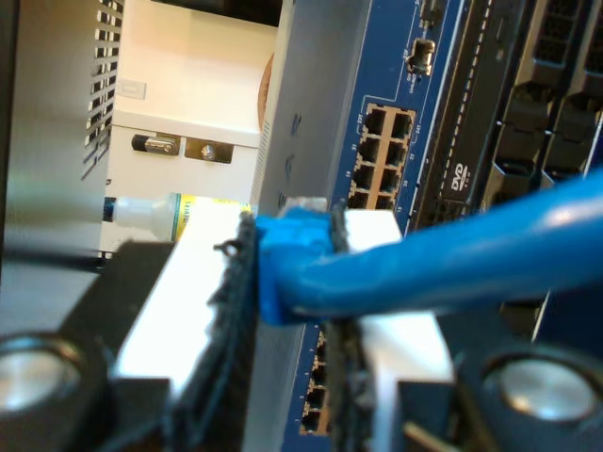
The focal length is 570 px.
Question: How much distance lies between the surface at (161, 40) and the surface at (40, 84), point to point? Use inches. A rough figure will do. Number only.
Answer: 94

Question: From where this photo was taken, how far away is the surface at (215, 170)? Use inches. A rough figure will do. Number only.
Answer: 108

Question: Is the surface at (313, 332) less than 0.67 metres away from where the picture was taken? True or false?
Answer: true

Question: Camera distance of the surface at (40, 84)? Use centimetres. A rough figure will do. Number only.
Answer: 28

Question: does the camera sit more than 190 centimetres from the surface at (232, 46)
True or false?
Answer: true

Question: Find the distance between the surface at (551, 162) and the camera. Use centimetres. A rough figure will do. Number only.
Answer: 30

